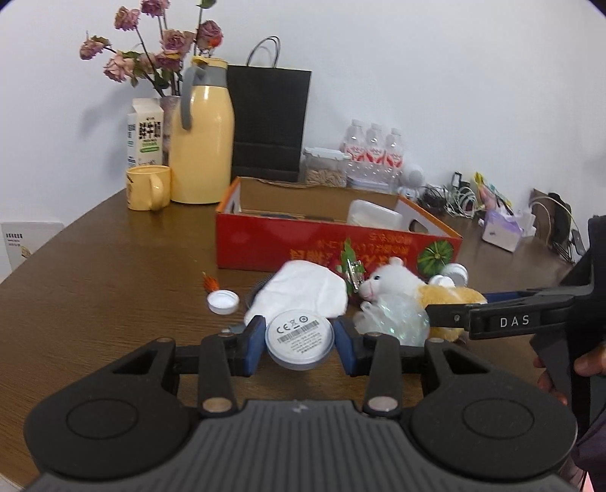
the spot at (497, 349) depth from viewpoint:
245 millimetres
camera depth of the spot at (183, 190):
532 millimetres
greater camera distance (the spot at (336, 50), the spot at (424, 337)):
The spot at (336, 50)
